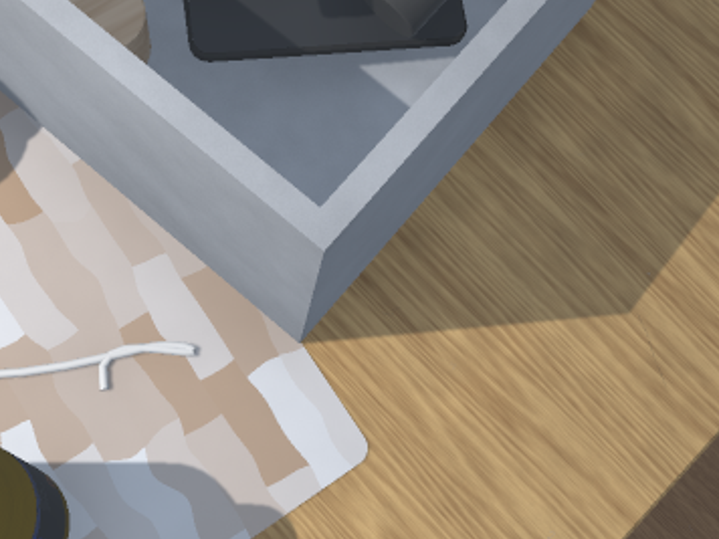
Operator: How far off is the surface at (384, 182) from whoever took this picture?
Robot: 423 millimeters.
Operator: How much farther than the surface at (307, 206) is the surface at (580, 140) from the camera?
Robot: 207 millimeters.
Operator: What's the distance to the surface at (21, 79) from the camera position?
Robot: 539 millimeters.
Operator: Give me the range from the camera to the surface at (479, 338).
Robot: 589 millimeters.
